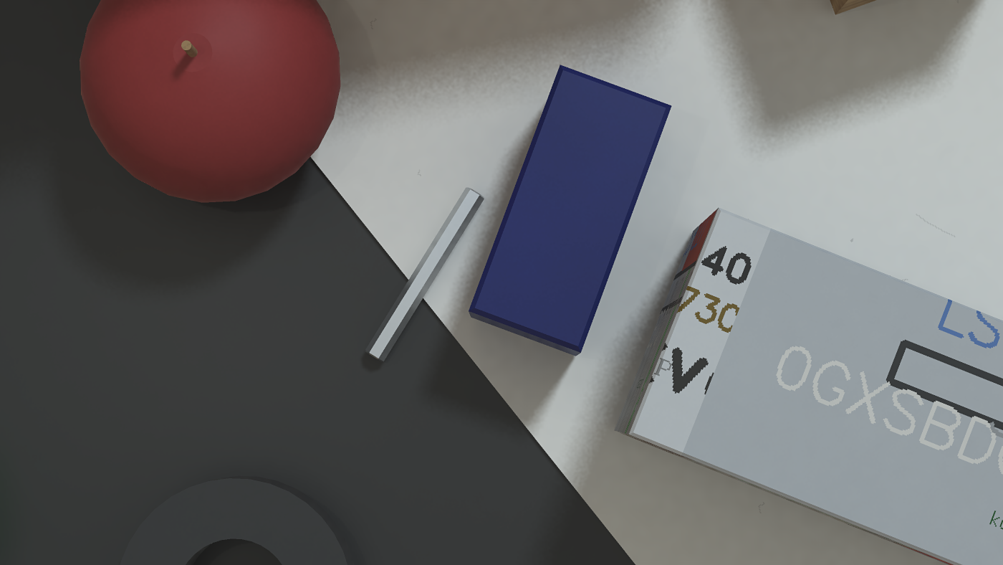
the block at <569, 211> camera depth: 533mm
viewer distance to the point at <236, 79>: 513mm
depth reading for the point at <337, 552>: 551mm
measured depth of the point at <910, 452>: 500mm
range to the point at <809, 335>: 501mm
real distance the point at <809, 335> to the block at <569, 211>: 74mm
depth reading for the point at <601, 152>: 534mm
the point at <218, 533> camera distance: 551mm
